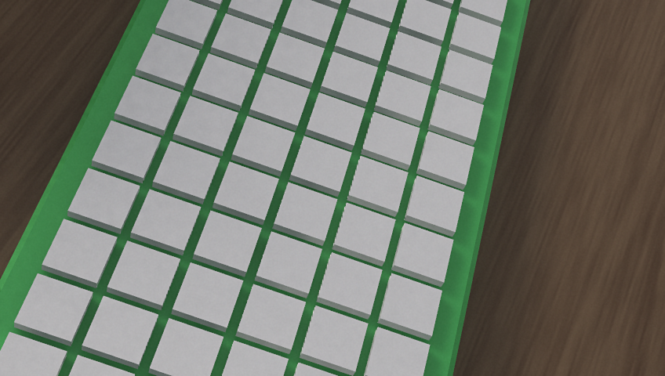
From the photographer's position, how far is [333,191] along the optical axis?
1.162 feet

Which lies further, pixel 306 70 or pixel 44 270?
pixel 306 70

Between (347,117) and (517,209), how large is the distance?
67mm

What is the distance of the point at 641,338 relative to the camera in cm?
37.0

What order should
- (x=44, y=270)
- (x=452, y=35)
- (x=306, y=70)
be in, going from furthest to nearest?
(x=452, y=35) → (x=306, y=70) → (x=44, y=270)

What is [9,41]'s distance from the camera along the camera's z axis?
377 mm

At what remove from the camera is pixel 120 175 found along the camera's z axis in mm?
342

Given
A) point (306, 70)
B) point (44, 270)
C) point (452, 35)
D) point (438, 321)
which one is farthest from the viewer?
point (452, 35)

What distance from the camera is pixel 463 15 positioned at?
0.408m

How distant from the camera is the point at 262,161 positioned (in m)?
0.353

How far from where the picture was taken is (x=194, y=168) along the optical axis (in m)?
0.346

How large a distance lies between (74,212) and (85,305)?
30 mm

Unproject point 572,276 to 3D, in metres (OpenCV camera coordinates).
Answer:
(0.079, 0.029, 0.377)

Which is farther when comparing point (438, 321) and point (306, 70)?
point (306, 70)

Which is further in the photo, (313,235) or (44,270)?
(313,235)

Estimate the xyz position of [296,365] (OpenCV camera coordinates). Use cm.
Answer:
(-1.0, 5.0, 32.1)

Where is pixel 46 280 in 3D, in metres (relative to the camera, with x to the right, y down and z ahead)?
(-0.078, 0.025, 0.314)

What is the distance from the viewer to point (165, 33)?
0.373m

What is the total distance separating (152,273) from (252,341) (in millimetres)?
34

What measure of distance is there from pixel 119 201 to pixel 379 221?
3.10 inches

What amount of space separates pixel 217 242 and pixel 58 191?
49 mm

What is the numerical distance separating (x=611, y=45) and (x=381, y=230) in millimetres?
148

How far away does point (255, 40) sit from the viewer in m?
0.379
